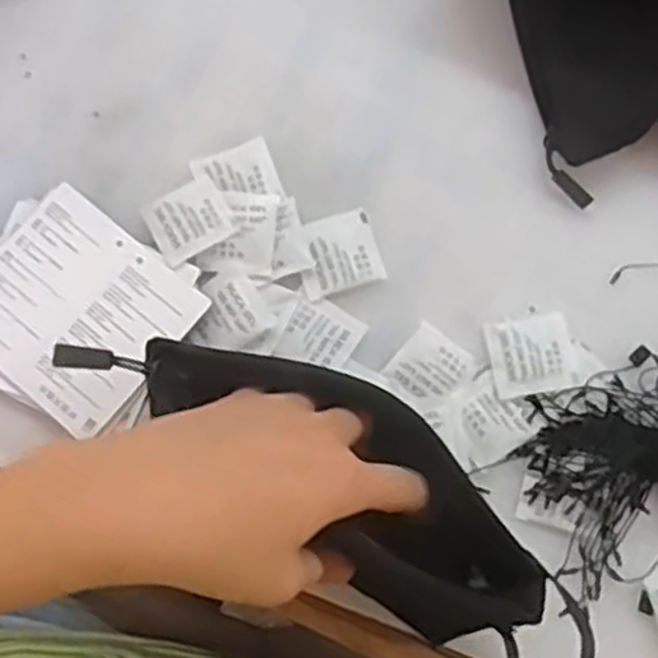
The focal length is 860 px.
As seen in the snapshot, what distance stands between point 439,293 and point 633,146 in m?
0.129

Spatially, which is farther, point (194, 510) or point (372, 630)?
point (372, 630)

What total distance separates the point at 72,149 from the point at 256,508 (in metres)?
0.242

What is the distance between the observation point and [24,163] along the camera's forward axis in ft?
1.476

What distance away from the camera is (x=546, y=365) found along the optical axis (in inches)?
16.76

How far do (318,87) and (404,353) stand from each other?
0.153 metres

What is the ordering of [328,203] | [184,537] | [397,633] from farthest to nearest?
1. [328,203]
2. [397,633]
3. [184,537]

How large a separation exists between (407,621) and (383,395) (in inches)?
4.34

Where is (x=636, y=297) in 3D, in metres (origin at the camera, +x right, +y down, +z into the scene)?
(0.157, -0.016, 0.437)

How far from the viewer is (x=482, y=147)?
1.471ft

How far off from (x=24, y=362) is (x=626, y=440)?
0.953 feet

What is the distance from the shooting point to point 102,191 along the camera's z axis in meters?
0.443

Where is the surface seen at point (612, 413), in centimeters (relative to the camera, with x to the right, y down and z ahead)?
(13.8, 4.1, 41.7)

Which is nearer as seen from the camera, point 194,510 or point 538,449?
point 194,510

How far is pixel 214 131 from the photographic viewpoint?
452 millimetres

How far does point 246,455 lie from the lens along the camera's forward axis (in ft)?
1.001

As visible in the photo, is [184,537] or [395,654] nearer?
[184,537]

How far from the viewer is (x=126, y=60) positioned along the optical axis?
0.464m

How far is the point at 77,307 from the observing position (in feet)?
1.384

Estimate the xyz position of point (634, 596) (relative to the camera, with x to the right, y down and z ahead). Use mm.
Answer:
(144, 126, 405)

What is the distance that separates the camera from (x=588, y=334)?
0.431 metres

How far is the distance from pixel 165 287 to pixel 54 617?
19.6 centimetres

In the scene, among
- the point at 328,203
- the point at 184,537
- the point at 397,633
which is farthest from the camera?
the point at 328,203
